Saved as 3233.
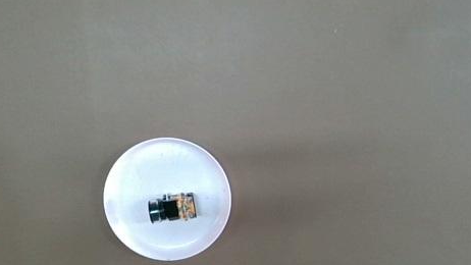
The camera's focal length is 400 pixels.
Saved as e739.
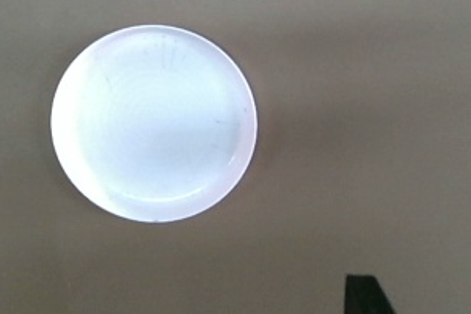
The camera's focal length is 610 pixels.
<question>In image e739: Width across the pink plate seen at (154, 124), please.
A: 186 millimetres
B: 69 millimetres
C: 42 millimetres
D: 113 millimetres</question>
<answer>A</answer>
